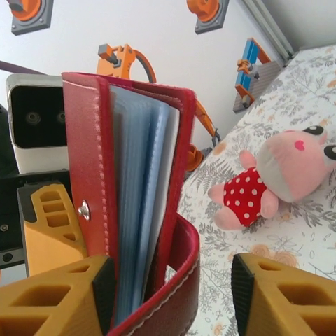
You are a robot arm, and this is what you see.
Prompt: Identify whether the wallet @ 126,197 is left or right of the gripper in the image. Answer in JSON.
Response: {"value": "left"}

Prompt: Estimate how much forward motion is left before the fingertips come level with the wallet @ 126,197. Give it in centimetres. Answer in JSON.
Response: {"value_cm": 0.5}

